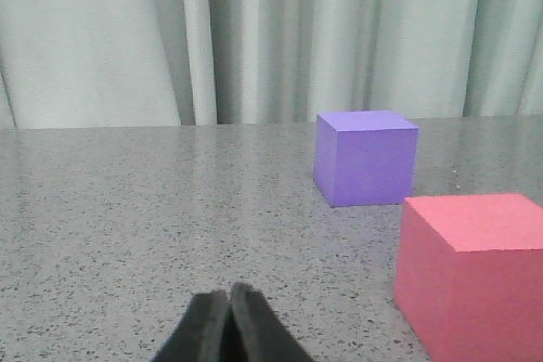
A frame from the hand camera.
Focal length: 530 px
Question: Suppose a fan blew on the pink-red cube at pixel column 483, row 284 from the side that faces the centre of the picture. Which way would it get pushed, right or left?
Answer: Right

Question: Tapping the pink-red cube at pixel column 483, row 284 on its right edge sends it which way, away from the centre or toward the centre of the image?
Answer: Toward the centre

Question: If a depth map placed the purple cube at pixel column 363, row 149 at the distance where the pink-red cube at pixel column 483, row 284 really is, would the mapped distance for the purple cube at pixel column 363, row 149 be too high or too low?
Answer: Too low

